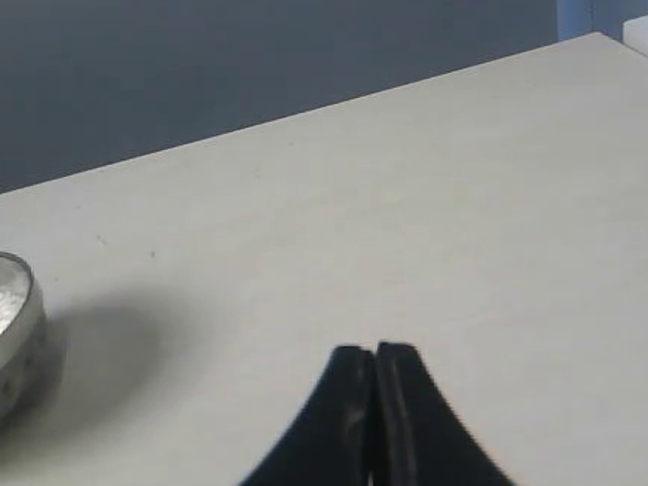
### Estimate, in the real 3D scene, the distance from point [562, 348] to point [21, 24]. Tell me briefly.
The distance from point [562, 348] to point [21, 24] is 721 mm.

### Which object has the greater depth, point [562, 348] or point [21, 24]? Tell me briefly.
Looking at point [562, 348] and point [21, 24], the one further back is point [21, 24].

### Which of point [486, 308] or point [67, 113] is the shorter distance from the camera? Tell me briefly.
Out of point [486, 308] and point [67, 113], closest to the camera is point [486, 308].

### How far off is point [67, 113] from point [135, 391]? Tell me briefly.
Measured point to point, point [135, 391] and point [67, 113] are 579 mm apart.

